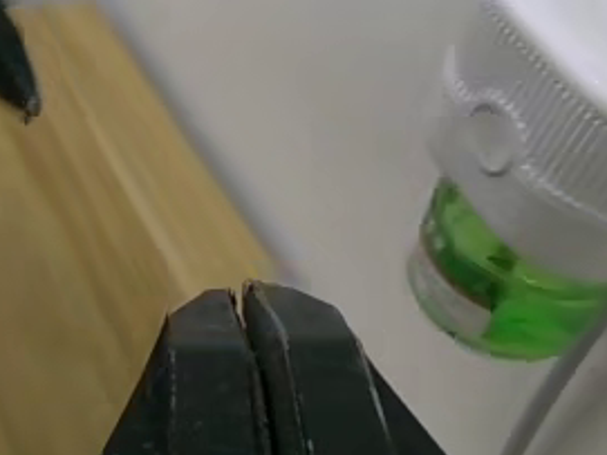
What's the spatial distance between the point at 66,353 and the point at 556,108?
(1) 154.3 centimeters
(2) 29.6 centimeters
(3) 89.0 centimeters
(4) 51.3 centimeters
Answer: (2) 29.6 centimeters
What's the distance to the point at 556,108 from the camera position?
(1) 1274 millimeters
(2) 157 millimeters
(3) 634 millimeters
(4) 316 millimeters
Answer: (2) 157 millimeters
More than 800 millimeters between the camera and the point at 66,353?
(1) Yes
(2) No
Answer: (2) No
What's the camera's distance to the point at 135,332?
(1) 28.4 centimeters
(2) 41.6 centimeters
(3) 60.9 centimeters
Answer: (2) 41.6 centimeters
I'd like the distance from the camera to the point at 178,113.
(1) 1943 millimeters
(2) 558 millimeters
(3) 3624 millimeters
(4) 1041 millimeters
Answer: (2) 558 millimeters
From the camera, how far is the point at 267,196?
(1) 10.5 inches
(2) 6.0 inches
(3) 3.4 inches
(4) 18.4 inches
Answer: (4) 18.4 inches
